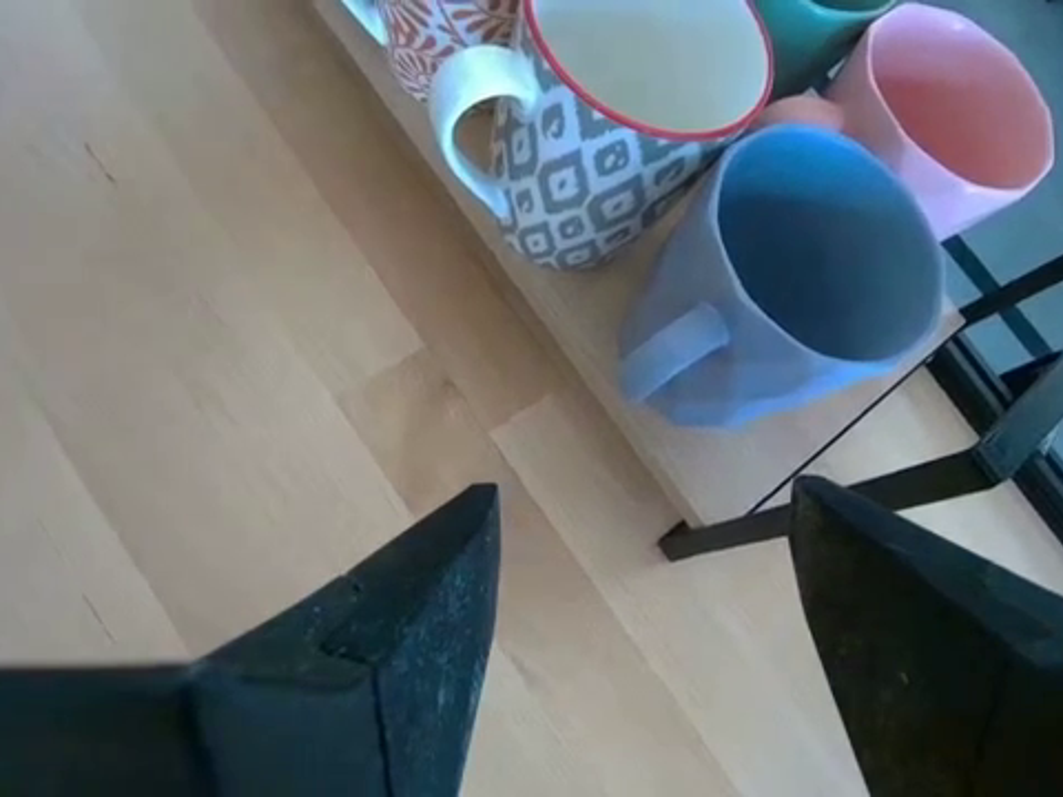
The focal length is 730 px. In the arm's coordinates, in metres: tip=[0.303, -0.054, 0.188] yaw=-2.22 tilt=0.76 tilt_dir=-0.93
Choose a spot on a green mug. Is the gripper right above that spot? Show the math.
Green mug: at (822, 43)
Where the gripper would land: (479, 620)
Gap right in the picture ≈ 0.107 m
Gap up in the picture ≈ 0.210 m
Picture right, in the arm's axes = (cos(yaw), sin(yaw)) = (cos(-2.22), sin(-2.22)) = (-0.605, -0.797)
Picture up, in the arm's axes = (-sin(yaw), cos(yaw)) = (0.797, -0.605)
Move = gap right × picture right + gap up × picture up = 0.107 × (-0.605, -0.797) + 0.210 × (0.797, -0.605) = (0.103, -0.212) m
Target = tip + move = (0.303, -0.054) + (0.103, -0.212) = (0.406, -0.266) m
Length of the move = √(0.103² + (-0.212)²) = 0.236 m
Lined up (within 0.02 m)? 0.236 ≥ 0.02, so no
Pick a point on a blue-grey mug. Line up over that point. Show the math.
Blue-grey mug: at (727, 306)
Where the gripper would land: (479, 620)
Gap right in the picture ≈ 0.054 m
Gap up in the picture ≈ 0.084 m
Picture right, in the arm's axes = (cos(yaw), sin(yaw)) = (cos(-2.22), sin(-2.22)) = (-0.605, -0.797)
Picture up, in the arm's axes = (-sin(yaw), cos(yaw)) = (0.797, -0.605)
Move = gap right × picture right + gap up × picture up = 0.054 × (-0.605, -0.797) + 0.084 × (0.797, -0.605) = (0.034, -0.094) m
Target = tip + move = (0.303, -0.054) + (0.034, -0.094) = (0.337, -0.148) m
Length of the move = √(0.034² + (-0.094)²) = 0.100 m
Lined up before moving (within 0.02 m)? 0.100 ≥ 0.02, so no
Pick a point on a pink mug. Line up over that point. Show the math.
Pink mug: at (935, 91)
Where the gripper would land: (479, 620)
Gap right in the picture ≈ 0.166 m
Gap up in the picture ≈ 0.209 m
Picture right, in the arm's axes = (cos(yaw), sin(yaw)) = (cos(-2.22), sin(-2.22)) = (-0.605, -0.797)
Picture up, in the arm's axes = (-sin(yaw), cos(yaw)) = (0.797, -0.605)
Move = gap right × picture right + gap up × picture up = 0.166 × (-0.605, -0.797) + 0.209 × (0.797, -0.605) = (0.066, -0.259) m
Target = tip + move = (0.303, -0.054) + (0.066, -0.259) = (0.369, -0.313) m
Length of the move = √(0.066² + (-0.259)²) = 0.267 m
Lined up before moving (within 0.02 m)? 0.267 ≥ 0.02, so no
